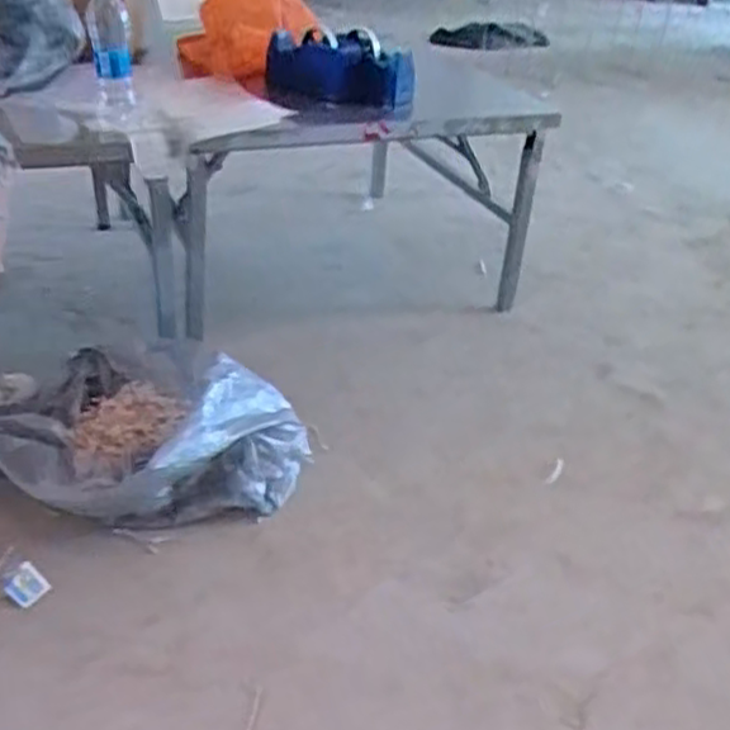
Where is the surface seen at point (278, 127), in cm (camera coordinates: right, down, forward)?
(-15.0, -41.1, 155.8)

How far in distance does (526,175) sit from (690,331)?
535 mm

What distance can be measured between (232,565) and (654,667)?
60.8 centimetres

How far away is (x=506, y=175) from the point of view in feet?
8.66

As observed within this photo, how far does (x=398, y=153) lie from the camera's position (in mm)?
2282

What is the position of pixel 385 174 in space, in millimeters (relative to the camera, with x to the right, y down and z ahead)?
(54, -495, 2339)

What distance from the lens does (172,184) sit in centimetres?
152.5

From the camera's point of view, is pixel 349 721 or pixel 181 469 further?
pixel 181 469

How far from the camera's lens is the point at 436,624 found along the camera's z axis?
4.045ft

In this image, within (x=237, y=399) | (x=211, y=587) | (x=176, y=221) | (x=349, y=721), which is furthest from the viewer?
(x=176, y=221)

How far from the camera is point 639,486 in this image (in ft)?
4.97

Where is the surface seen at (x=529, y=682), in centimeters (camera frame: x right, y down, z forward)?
(21.7, 42.0, 117.0)

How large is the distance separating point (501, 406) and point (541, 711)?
676 mm

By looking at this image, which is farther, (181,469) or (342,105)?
(342,105)

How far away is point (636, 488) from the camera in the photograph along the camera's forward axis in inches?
59.26

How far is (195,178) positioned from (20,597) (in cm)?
73.8

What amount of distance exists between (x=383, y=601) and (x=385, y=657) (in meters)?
0.11

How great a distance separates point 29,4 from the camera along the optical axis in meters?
1.50

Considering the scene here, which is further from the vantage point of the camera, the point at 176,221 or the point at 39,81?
the point at 176,221

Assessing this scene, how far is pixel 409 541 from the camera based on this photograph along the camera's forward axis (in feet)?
4.62

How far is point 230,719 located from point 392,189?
1637 mm

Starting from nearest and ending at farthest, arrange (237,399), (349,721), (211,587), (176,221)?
(349,721) → (211,587) → (237,399) → (176,221)

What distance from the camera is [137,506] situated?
4.314 ft
